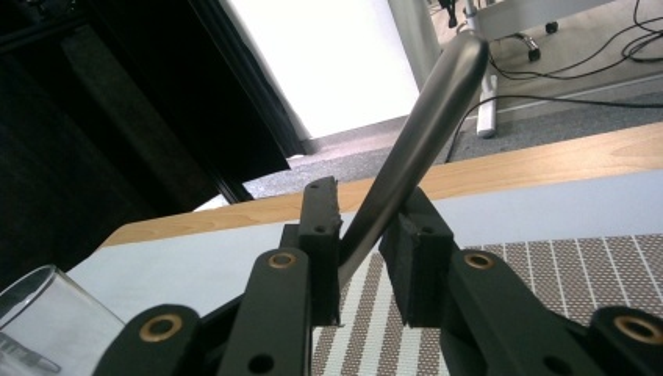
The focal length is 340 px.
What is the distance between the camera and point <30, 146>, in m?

Around 1.065 metres.

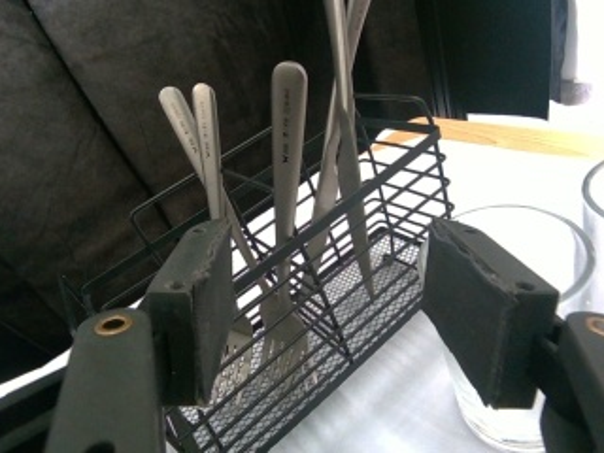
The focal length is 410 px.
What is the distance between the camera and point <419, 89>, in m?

Around 1.439 metres.

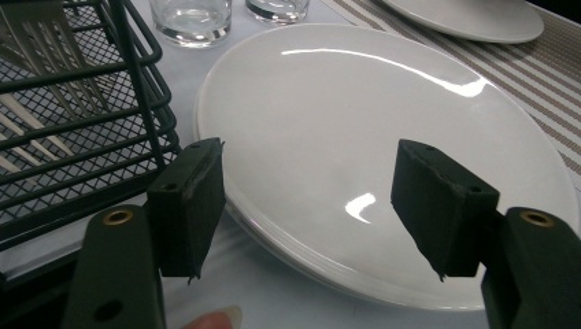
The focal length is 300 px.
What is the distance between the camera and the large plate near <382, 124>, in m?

Around 0.192 metres.

